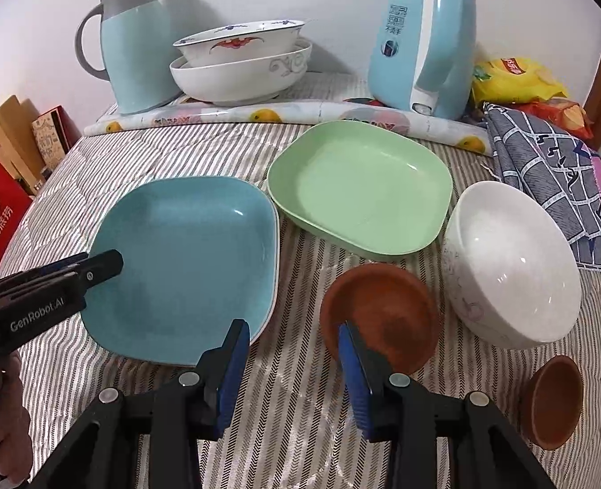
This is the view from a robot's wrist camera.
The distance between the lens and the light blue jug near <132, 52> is 10.8in.
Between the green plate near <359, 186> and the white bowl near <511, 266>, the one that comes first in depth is the white bowl.
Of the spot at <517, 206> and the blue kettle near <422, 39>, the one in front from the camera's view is the spot at <517, 206>.
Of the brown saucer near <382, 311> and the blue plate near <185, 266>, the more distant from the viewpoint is the blue plate.
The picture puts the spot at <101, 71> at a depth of 11.2in.
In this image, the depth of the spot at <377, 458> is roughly 4.9in.
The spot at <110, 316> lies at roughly 6.0in from the camera.
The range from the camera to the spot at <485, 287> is 4.7in.
